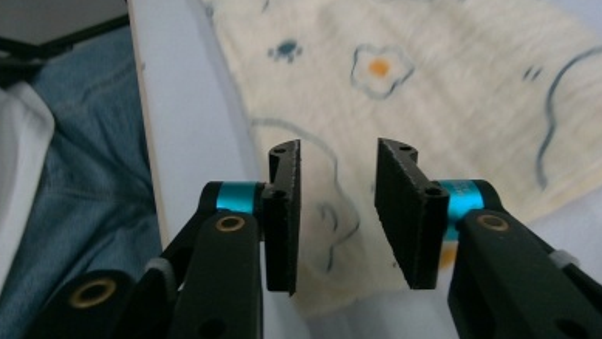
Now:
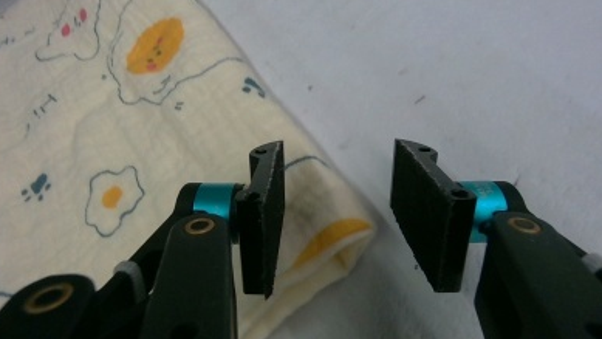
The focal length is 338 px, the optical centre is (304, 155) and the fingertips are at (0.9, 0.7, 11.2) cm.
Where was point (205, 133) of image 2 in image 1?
[496, 19]
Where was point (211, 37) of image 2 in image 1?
out of view
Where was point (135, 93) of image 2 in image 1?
out of view
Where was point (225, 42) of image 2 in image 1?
out of view
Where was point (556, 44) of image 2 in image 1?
out of view
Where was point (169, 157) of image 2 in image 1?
[440, 42]
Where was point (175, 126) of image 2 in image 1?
[455, 13]
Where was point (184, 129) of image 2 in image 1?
[470, 15]
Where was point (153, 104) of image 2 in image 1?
[419, 1]
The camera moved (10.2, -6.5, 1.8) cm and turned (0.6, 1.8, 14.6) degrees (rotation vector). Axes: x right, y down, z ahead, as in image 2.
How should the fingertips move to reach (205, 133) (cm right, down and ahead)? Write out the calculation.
Match in image 1: (496, 19)
Lens distortion: small
Without the rotation = (496, 19) rotated by (-0.6, -1.8, -14.6) degrees = (443, -17)
Disparity in x = 443 - 205 = 238 px
Pixels from centre = 443 - 304 = 139 px
Depth = (focal length × move right - pixels from centre × move ahead) / disparity = (338 × 10.2 - 139 × 1.8) / 238 = (3447.6 - 250.2) / 238 = 3197.4 / 238 = 13.4 cm
Right of the camera = (x - centre x) × depth / focal length = (205 - 304) × 13.4 / 338 = -3.9 cm
Down from the camera = (y - centre y) × depth / focal length = (133 - 155) × 13.4 / 338 = -0.9 cm
From the fingertips = (right, down, depth) - fingertips = (-3.9, -0.9, 13.4) - (0.9, 0.7, 11.2) = (-4.8, -1.6, 2.2) cm
Would closing now pinch that exact spot? no
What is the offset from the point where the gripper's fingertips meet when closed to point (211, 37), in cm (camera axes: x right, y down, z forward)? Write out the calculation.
Match in image 1: out of view, so can't triangulate
Estimated depth ≈ 14.7 cm
Right of the camera = (x - centre x) × depth / focal length = (211 - 304) × 14.7 / 338 = -4.0 cm
Down from the camera = (y - centre y) × depth / focal length = (37 - 155) × 14.7 / 338 = -5.1 cm
From the fingertips = (right, down, depth) - fingertips = (-4.0, -5.1, 14.7) - (0.9, 0.7, 11.2) = (-4.9, -5.8, 3.5) cm
Would closing now pinch that exact spot? no
